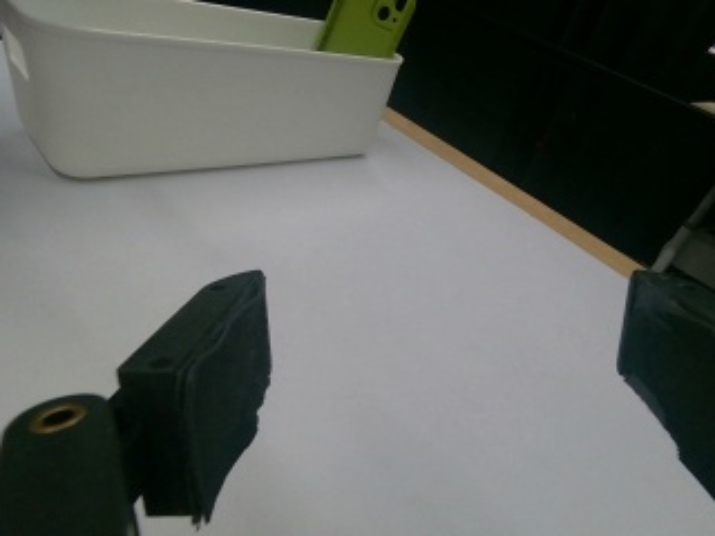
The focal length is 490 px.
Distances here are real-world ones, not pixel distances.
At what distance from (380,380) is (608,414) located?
5.37 inches

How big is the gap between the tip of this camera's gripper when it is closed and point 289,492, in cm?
12.1

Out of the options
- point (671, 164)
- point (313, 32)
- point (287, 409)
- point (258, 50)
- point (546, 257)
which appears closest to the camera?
point (287, 409)

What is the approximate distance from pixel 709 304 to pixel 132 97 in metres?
0.316

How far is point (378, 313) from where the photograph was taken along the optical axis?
28.8cm

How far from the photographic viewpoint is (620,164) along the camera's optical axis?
158.4 centimetres

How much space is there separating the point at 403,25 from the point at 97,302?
13.24 inches

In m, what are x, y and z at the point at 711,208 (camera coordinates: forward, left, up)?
(1.438, -1.124, 0.189)

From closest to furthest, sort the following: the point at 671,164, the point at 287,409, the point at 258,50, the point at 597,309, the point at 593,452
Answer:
the point at 287,409 < the point at 593,452 < the point at 258,50 < the point at 597,309 < the point at 671,164

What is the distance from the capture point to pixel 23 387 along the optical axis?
0.655ft

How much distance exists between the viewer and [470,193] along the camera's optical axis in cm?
46.8

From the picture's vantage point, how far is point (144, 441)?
0.066 m

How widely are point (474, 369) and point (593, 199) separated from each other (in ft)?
5.335

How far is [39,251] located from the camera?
262 mm

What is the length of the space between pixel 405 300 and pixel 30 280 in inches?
7.71

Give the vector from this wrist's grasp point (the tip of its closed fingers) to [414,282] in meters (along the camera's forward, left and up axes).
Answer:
(0.213, -0.020, -0.003)

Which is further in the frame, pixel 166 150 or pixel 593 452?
pixel 166 150

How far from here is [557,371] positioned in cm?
28.5

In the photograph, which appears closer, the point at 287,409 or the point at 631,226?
the point at 287,409

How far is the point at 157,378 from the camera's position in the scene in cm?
6.3

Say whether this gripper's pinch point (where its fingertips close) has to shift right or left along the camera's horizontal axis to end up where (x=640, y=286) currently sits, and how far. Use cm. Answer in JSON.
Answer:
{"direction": "right", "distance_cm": 3.3}

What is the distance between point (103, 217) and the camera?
29.7 centimetres

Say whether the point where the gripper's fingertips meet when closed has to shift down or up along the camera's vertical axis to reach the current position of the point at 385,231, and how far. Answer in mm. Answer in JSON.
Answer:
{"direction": "up", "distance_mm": 34}

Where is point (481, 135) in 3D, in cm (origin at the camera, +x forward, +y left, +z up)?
(159.1, -41.6, 44.4)

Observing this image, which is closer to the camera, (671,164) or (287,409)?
(287,409)

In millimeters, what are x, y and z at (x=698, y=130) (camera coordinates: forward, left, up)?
(949, -712, 288)

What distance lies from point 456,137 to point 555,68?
0.376 meters
